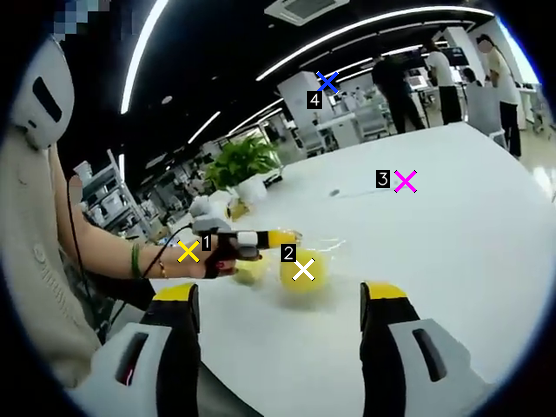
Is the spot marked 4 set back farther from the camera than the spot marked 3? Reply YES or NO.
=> YES
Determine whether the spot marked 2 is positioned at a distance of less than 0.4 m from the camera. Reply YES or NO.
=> YES
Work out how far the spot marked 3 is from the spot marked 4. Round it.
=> 6.09 m
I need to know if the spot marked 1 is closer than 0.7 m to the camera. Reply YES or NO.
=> YES
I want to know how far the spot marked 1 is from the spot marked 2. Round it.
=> 0.20 m
